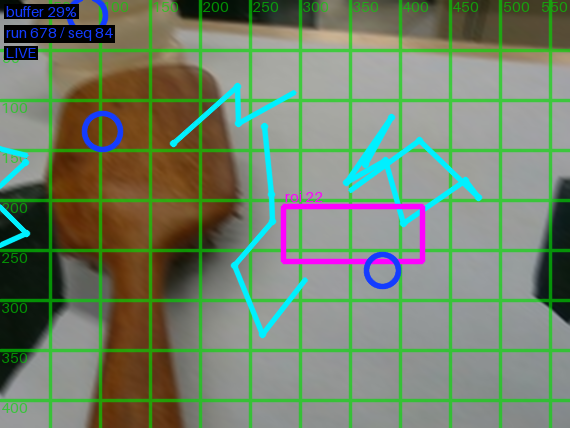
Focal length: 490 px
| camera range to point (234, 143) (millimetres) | 296 |
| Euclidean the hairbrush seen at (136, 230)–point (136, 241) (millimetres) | 5 |
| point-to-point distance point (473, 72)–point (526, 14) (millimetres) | 1183 |
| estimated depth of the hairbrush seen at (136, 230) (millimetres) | 178 |
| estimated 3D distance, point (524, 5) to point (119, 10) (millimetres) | 1338 |
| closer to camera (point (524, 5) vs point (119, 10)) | point (119, 10) |
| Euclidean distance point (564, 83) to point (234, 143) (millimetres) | 228 |
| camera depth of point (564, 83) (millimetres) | 334 |
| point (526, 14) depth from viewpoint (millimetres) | 1330 |
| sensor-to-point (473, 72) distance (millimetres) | 360 |
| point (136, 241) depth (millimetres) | 175 |
